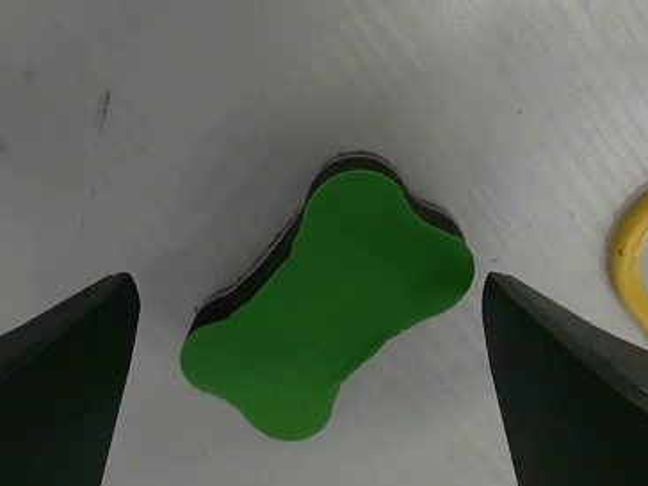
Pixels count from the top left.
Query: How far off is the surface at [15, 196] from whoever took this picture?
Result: Roughly 17.5 cm.
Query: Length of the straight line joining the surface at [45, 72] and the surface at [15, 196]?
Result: Roughly 3.5 cm.
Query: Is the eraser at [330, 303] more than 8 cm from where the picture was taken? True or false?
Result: True.
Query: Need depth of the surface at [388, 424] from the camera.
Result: Roughly 19.5 cm.
